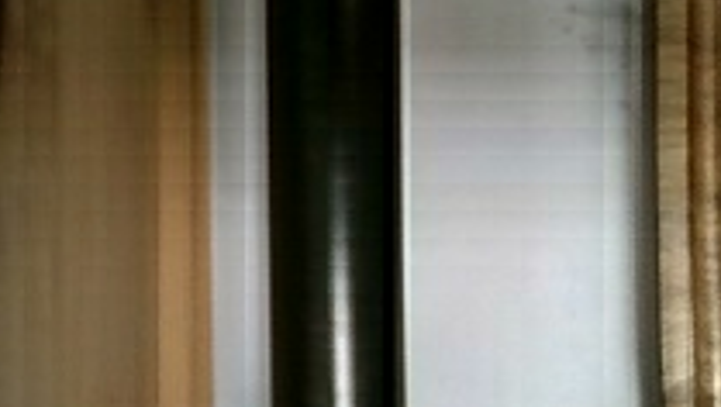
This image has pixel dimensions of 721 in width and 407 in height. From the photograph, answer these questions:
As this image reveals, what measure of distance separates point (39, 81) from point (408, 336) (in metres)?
0.115

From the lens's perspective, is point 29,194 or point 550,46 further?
point 550,46

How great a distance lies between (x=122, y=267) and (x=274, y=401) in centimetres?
5.5

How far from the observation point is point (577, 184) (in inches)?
9.58

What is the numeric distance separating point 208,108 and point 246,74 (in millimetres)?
12

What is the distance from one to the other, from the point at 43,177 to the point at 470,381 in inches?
4.69

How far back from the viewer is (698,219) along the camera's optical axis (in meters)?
0.226

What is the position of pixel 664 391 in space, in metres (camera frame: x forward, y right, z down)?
(0.225, 0.063, 0.039)

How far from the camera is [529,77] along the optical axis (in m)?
0.246

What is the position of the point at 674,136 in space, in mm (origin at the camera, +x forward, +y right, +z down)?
(227, 66, -14)

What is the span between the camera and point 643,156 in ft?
0.789

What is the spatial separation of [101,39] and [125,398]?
0.225 feet

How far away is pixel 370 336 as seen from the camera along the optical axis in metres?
0.160

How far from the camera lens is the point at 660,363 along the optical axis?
8.90 inches

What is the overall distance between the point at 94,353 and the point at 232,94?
0.273 feet

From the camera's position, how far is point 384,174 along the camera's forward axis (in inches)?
6.36

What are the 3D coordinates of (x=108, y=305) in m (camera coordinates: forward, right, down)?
(0.195, -0.047, 0.019)

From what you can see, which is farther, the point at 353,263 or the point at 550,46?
the point at 550,46

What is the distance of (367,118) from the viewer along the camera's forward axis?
160 millimetres

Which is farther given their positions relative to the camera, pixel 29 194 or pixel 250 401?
pixel 250 401

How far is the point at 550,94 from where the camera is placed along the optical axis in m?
0.245
